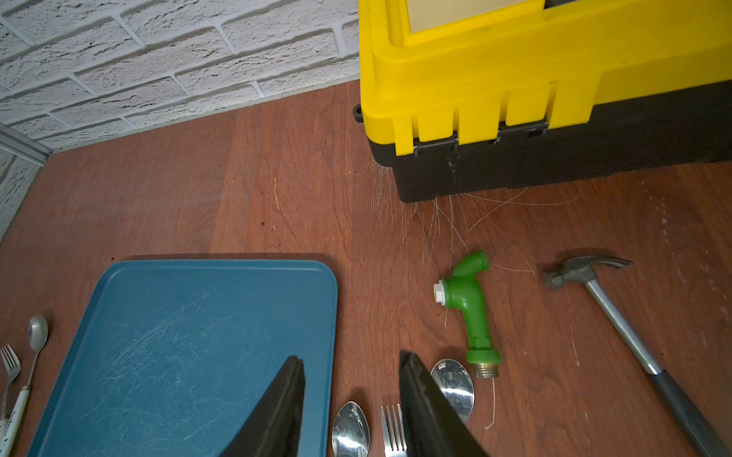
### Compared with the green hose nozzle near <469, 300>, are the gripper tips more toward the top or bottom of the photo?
The gripper tips are nearer the bottom of the photo than the green hose nozzle near <469, 300>.

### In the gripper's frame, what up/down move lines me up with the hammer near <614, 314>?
The up/down offset of the hammer near <614, 314> from the tool axis, in the end effector's frame, is 6.8 cm down.

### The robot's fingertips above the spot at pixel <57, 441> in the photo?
Yes.

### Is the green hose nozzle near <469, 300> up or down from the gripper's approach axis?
In the gripper's own frame, the vertical direction toward the green hose nozzle near <469, 300> is down.

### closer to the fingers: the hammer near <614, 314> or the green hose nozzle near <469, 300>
Of the hammer near <614, 314> and the green hose nozzle near <469, 300>, the manipulator's fingertips sit nearer to the green hose nozzle.

